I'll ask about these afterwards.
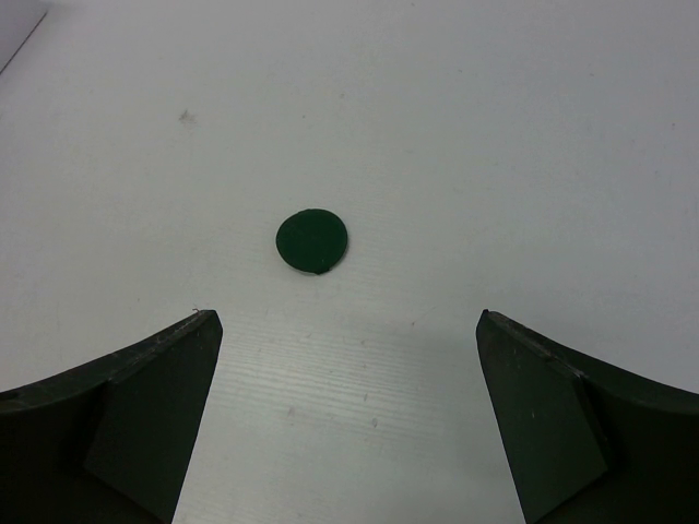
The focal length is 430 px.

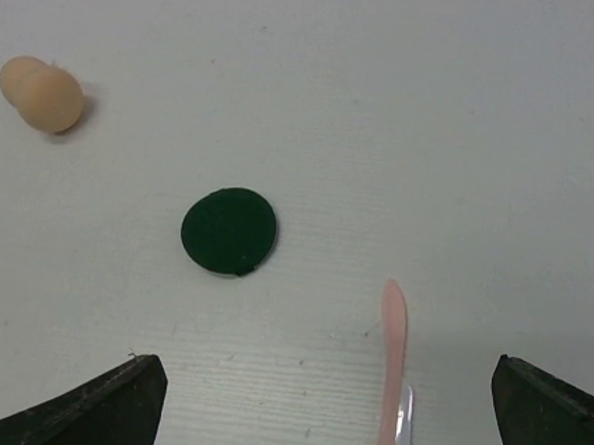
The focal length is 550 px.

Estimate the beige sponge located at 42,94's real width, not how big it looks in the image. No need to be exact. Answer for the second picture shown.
4 cm
